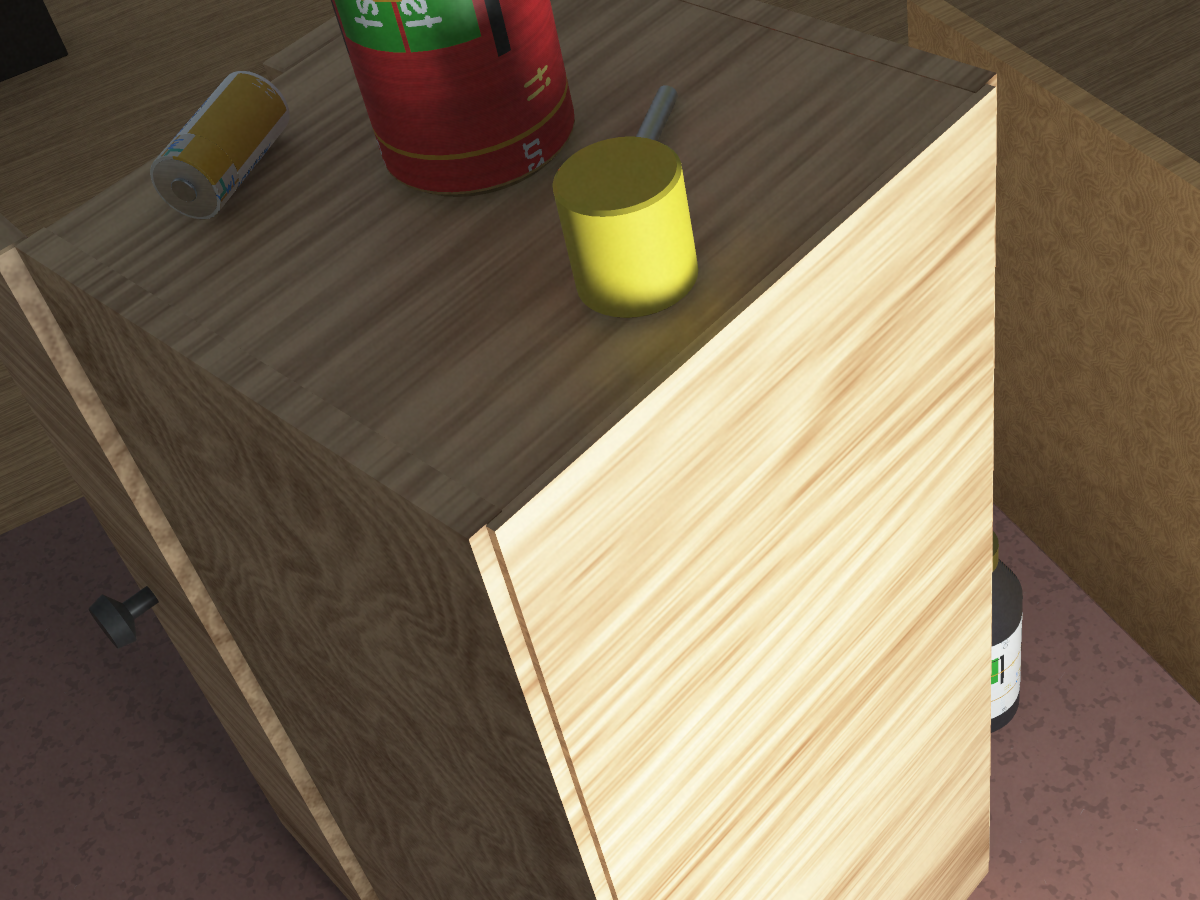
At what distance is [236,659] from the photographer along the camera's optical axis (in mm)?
693

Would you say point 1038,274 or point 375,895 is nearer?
point 375,895

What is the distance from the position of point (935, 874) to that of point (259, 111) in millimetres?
505

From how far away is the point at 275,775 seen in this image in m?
0.807

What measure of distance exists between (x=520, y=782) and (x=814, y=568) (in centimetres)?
12.6

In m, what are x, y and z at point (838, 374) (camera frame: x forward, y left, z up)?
(0.496, -0.076, 0.024)

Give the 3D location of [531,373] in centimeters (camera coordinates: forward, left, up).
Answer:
(43.7, 1.9, 2.2)

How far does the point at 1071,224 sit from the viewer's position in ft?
3.976

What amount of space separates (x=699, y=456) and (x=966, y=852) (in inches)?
17.18

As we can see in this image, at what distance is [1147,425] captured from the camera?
48.88 inches

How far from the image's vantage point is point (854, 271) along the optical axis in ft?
1.565

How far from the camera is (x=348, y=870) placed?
2.696 ft

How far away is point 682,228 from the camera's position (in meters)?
0.434

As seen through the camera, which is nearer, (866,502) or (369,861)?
(866,502)

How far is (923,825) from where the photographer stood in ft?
2.415

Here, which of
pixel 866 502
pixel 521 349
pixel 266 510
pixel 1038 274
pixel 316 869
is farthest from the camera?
pixel 1038 274

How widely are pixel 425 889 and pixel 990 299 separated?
38.9 centimetres

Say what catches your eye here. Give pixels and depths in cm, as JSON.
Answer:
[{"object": "battery", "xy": [220, 145], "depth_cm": 51.0}]
